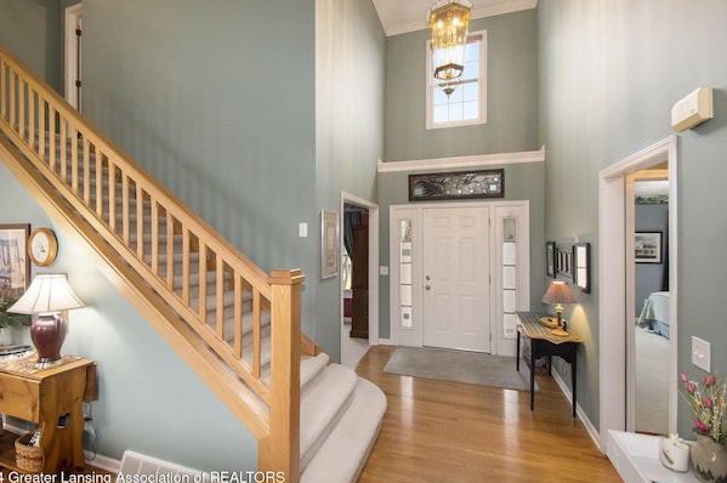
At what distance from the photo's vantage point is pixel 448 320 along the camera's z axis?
17.0 ft

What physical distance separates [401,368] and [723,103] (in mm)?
3798

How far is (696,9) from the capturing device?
5.37ft

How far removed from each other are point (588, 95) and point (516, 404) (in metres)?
2.96

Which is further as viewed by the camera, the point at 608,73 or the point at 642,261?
the point at 642,261

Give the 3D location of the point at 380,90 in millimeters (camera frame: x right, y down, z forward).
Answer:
(272, -2432, 5564)

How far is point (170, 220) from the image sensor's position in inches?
90.7

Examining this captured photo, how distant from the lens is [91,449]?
2388 millimetres

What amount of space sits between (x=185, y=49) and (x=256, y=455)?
4083 mm

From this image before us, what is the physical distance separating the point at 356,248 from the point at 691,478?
4.76m

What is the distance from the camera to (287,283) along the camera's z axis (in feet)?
6.26

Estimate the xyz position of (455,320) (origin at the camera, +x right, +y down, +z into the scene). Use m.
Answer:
(1.37, 1.18, 5.16)

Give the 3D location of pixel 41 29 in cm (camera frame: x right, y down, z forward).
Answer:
(-443, -292, 469)

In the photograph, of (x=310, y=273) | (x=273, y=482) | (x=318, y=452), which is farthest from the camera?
(x=310, y=273)

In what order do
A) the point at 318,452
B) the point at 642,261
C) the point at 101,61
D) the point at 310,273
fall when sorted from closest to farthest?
the point at 318,452
the point at 310,273
the point at 101,61
the point at 642,261

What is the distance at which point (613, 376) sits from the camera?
2.65m

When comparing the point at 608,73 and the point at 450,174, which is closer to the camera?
the point at 608,73

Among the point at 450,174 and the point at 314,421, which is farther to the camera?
the point at 450,174

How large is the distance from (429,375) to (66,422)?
11.1ft

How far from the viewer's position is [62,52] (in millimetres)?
4890

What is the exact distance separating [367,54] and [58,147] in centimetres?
387

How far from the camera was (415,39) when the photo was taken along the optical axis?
5.65 meters

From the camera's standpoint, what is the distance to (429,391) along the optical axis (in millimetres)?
3756
